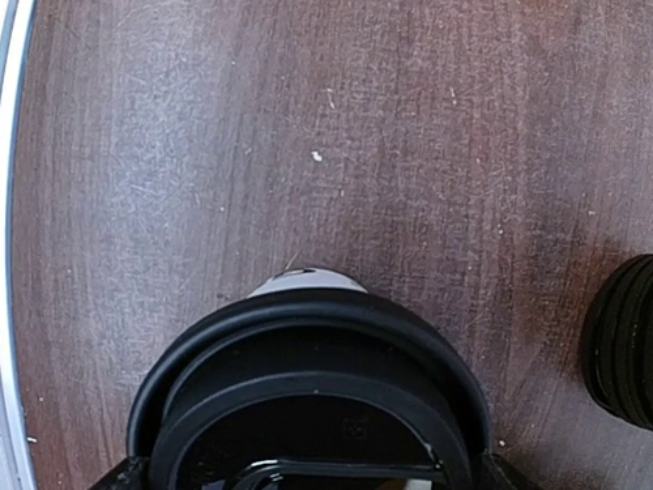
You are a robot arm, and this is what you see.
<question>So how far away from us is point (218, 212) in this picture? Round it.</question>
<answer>19 centimeters.</answer>
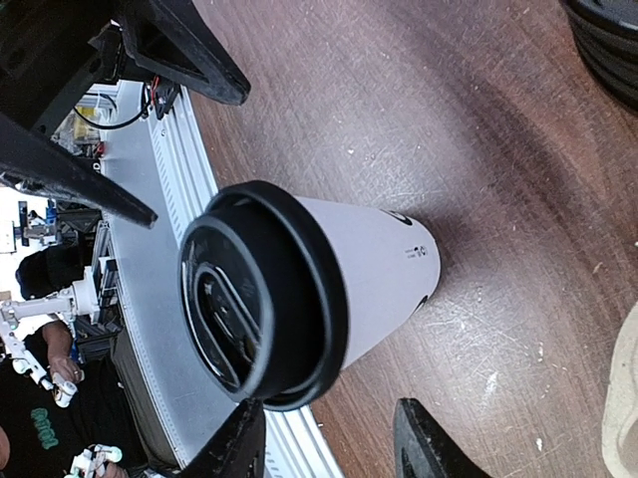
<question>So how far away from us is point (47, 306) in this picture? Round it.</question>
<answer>76 centimeters.</answer>
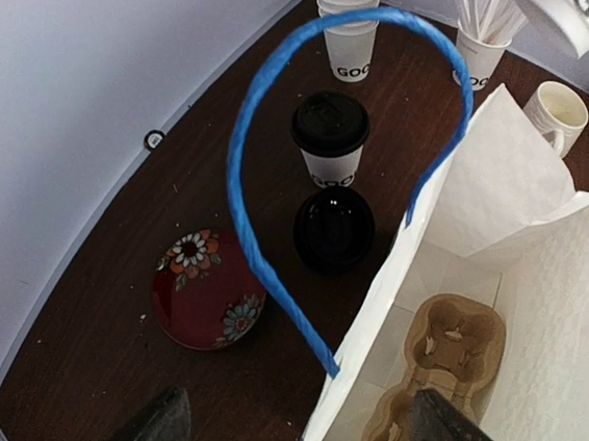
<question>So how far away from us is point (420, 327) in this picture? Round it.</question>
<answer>35 centimeters.</answer>
